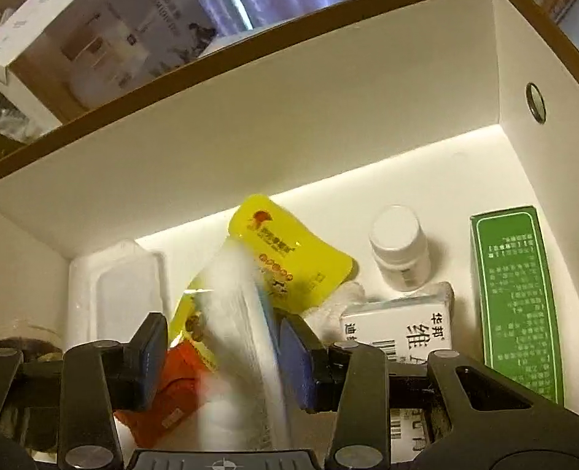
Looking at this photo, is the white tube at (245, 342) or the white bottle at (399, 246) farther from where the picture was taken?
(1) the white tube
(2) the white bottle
2
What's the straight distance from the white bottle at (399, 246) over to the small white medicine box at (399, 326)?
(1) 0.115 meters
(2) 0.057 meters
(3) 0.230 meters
2
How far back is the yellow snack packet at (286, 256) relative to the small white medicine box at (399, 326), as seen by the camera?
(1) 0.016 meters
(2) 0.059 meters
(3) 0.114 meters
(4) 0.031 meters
3
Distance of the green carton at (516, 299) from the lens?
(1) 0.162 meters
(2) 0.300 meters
1
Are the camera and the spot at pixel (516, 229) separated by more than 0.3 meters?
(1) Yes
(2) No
2
